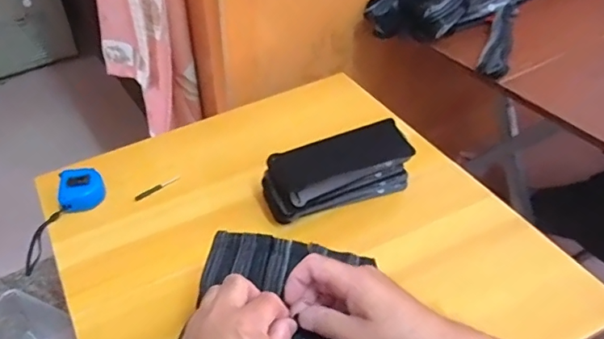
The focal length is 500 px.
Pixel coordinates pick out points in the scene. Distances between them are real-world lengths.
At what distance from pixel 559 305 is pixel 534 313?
3.6 cm

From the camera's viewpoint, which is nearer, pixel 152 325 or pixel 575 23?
pixel 152 325

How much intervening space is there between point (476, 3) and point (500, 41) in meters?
0.11

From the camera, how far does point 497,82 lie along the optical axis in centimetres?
91.2

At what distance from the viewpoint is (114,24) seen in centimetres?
99.7

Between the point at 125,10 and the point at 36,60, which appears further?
the point at 36,60

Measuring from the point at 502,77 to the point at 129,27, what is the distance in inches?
27.23

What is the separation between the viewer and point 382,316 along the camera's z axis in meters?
0.40

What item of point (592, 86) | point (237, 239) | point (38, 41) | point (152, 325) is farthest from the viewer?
point (38, 41)

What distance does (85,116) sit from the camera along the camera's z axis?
1524 mm

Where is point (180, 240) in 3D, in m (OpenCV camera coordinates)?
(-0.175, 0.102, 0.692)

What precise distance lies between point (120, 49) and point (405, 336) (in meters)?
0.88

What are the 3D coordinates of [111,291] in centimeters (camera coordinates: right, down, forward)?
(-24.7, 15.8, 60.4)

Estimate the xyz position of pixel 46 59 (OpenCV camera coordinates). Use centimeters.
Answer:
(-102.7, -44.6, 190.0)

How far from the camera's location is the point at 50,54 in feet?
6.20

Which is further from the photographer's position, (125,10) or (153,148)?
(125,10)

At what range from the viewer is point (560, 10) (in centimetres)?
108.5

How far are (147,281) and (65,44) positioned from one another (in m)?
1.62

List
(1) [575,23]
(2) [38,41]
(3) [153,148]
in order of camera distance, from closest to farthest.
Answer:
(3) [153,148]
(1) [575,23]
(2) [38,41]

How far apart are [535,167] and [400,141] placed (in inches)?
23.47

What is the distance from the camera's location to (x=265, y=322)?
0.38 m

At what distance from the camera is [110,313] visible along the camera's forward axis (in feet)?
1.90

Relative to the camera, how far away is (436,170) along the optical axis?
2.661ft
